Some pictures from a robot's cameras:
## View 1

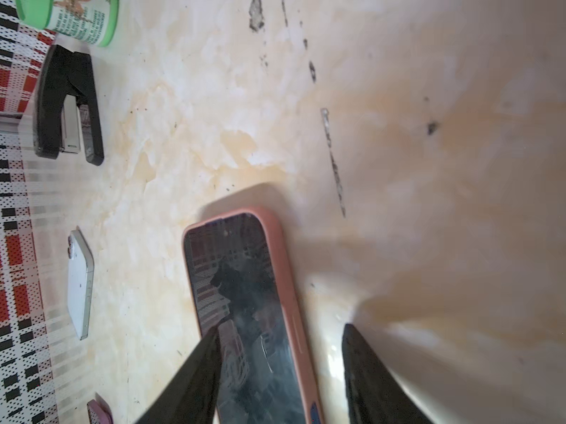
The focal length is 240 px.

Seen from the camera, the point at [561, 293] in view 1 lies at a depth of 2.5 inches.
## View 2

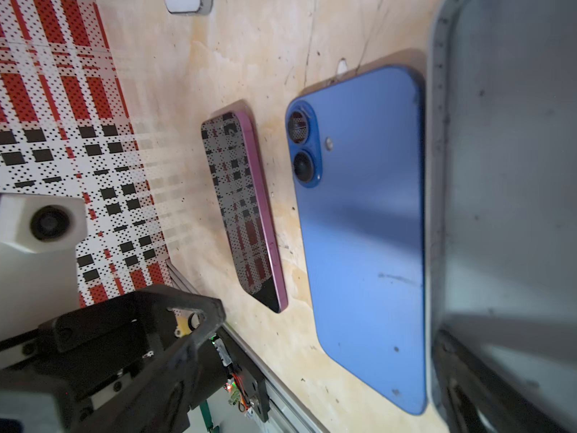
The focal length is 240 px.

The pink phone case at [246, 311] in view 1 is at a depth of 4.8 inches.
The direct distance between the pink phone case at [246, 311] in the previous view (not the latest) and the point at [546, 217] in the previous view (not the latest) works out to 4.5 inches.
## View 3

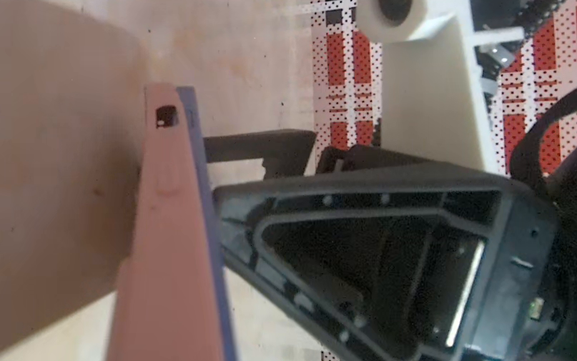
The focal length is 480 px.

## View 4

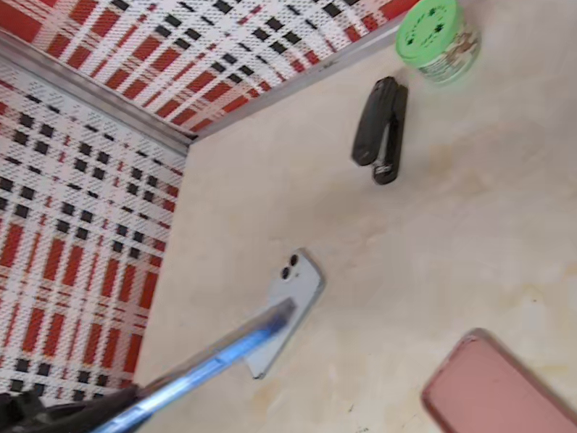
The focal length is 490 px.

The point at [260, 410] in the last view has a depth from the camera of 21.8 inches.
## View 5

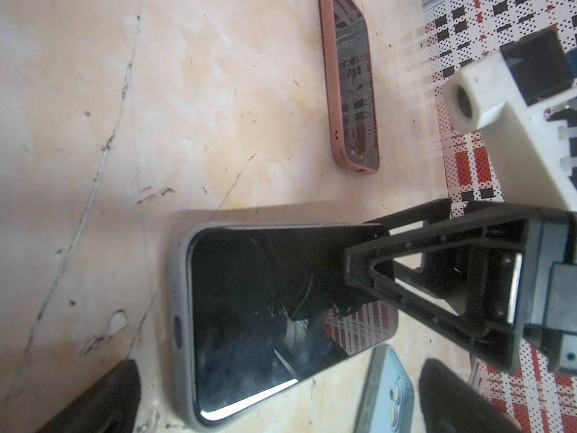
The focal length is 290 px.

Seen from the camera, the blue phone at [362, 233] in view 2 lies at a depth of 4.3 inches.
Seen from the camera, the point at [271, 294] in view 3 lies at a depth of 5.4 inches.
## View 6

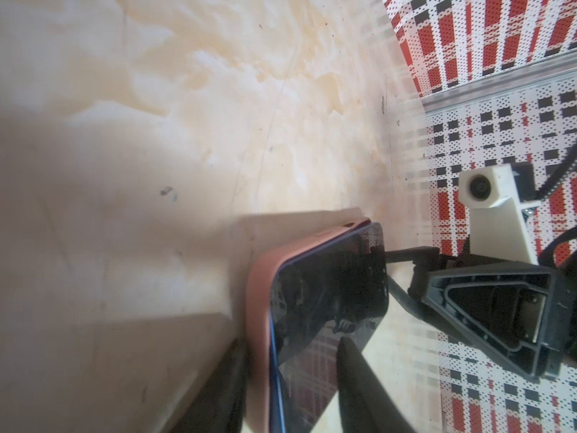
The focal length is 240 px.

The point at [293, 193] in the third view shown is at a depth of 5.3 inches.
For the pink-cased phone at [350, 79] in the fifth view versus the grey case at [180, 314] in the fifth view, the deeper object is the pink-cased phone.
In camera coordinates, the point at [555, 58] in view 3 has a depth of 25.4 inches.
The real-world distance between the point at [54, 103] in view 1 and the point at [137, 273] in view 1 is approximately 6.5 inches.
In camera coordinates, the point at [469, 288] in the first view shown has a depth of 3.0 inches.
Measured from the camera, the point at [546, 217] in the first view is 2.5 inches away.
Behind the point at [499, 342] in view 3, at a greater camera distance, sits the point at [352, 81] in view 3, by 21.1 inches.
